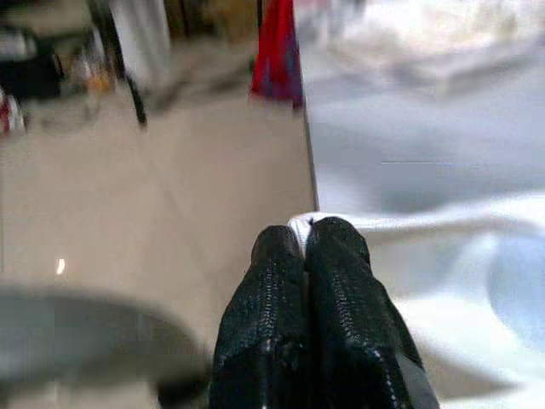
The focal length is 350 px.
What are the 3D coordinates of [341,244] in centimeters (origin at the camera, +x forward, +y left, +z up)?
(8.2, -1.7, -1.0)

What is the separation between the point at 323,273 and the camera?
2.82 inches

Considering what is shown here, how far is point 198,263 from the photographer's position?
0.933m

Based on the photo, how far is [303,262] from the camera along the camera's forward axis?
82 millimetres

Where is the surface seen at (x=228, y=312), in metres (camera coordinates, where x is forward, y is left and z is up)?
(0.065, 0.008, -0.021)

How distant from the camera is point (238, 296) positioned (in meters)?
0.067

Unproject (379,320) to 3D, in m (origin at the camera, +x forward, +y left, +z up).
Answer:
(0.059, -0.019, -0.020)

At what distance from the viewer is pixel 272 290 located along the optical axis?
0.212ft

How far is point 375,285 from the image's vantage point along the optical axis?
0.222ft

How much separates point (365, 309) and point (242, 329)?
22 mm

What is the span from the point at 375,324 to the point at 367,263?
0.026 metres

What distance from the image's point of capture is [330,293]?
66 millimetres

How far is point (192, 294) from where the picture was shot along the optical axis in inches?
34.28

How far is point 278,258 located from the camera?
2.97 inches
